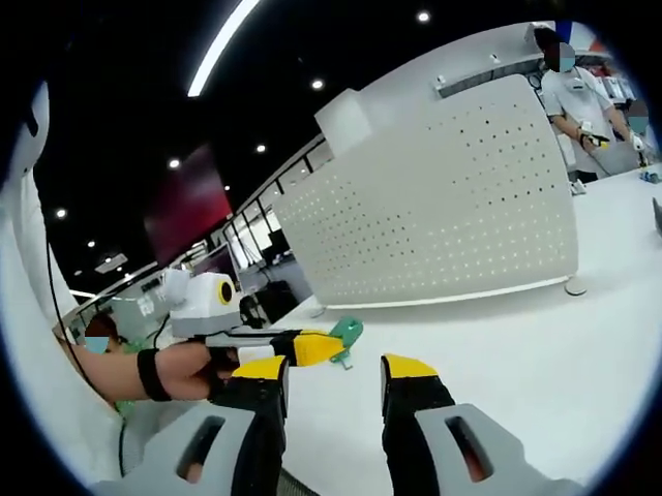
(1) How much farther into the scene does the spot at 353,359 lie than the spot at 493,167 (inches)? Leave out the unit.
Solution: 4.6
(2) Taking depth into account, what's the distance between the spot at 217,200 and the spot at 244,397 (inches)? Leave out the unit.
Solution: 32.4
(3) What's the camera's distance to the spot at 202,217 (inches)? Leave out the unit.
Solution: 29.9
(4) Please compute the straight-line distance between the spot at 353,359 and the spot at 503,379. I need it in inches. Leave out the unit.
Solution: 10.8
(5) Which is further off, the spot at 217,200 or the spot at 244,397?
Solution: spot at 217,200
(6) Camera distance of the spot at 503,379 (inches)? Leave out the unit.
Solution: 7.0
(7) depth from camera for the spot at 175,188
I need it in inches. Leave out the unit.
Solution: 29.6
